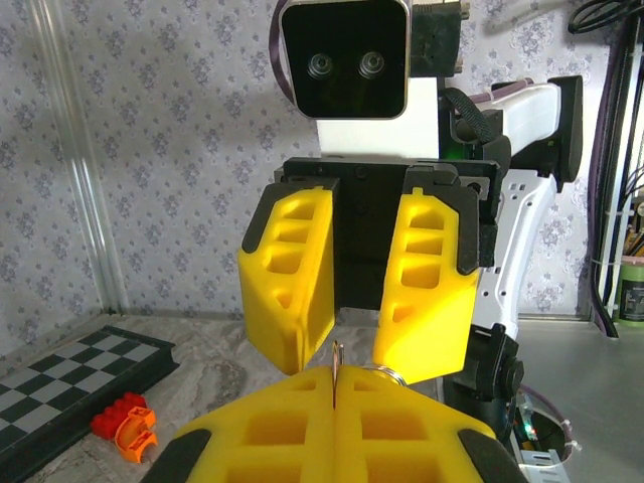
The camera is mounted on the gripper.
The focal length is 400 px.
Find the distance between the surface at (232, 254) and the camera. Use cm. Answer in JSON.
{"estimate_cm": 85.1}
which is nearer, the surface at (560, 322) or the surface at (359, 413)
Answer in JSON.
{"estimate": "surface at (359, 413)"}
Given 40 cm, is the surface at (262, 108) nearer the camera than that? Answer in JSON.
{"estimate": false}
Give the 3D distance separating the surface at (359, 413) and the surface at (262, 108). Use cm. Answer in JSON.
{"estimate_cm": 74.8}
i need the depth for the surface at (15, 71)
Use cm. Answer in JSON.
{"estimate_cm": 71.9}
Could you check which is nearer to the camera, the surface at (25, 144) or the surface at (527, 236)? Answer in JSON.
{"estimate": "surface at (527, 236)"}
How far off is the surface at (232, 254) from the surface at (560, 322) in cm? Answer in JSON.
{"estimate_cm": 65.5}
